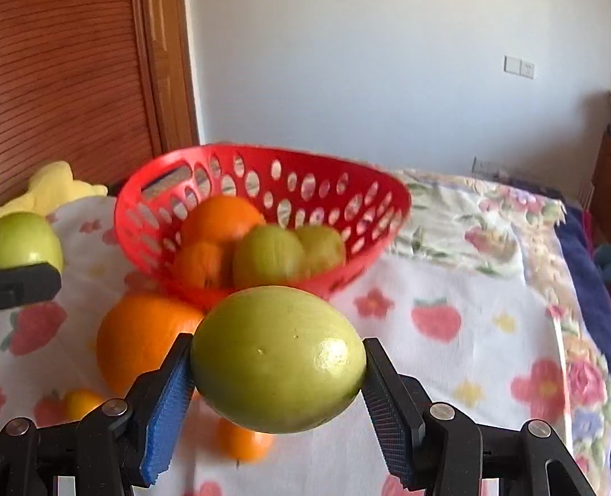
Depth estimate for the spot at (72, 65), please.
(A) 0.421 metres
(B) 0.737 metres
B
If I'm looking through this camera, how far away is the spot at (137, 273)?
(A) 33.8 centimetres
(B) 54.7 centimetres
A
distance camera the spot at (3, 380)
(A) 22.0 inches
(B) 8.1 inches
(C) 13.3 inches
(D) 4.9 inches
B
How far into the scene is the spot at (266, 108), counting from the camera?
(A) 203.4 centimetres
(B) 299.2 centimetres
A
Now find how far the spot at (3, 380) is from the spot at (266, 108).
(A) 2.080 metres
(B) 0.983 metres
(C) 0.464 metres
A
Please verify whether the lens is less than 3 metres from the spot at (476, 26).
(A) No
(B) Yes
B
